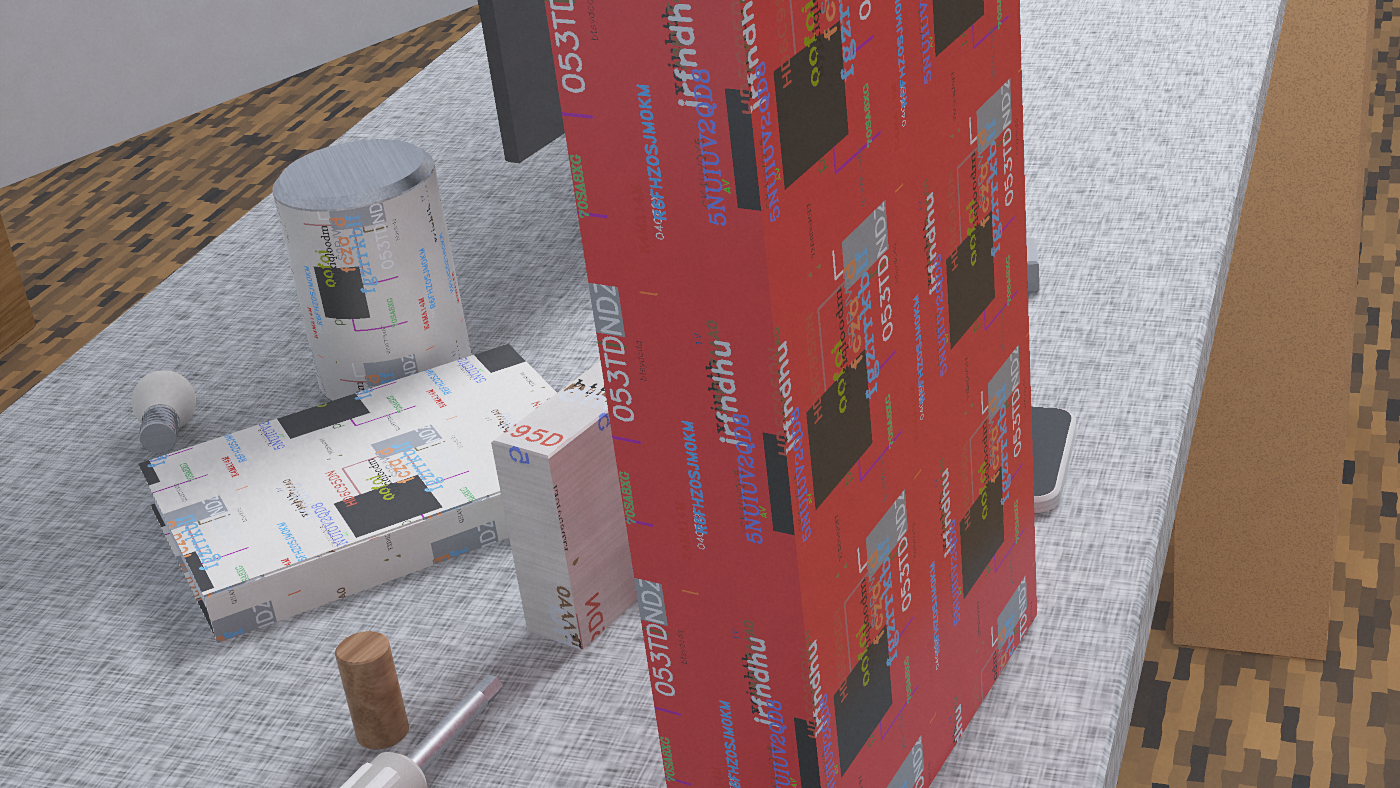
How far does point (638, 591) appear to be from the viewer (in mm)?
539

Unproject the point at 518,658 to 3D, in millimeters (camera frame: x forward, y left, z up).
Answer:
(708, 68, -99)

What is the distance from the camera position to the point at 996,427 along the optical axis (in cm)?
62.4

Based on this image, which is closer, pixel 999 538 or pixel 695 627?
pixel 695 627

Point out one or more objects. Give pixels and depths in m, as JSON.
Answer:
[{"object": "box", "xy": [566, 514], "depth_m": 0.682}, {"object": "cylinder", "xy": [372, 689], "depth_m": 0.657}]

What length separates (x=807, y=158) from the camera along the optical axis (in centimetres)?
47.0

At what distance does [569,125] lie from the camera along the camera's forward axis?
1.538ft

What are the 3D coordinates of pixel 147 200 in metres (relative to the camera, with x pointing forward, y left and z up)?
(3.634, 1.061, 0.371)

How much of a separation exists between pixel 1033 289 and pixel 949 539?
1.115ft

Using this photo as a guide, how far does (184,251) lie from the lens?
3399mm

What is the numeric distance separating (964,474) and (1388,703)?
1563 millimetres

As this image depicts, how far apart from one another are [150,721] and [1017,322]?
0.35m

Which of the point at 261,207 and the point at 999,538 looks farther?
the point at 261,207

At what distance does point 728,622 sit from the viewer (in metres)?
0.53

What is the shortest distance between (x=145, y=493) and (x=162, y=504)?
59 mm

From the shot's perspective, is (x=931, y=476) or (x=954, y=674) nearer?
(x=931, y=476)

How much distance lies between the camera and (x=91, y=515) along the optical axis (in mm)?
834

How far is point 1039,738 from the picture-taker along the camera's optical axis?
2.091ft
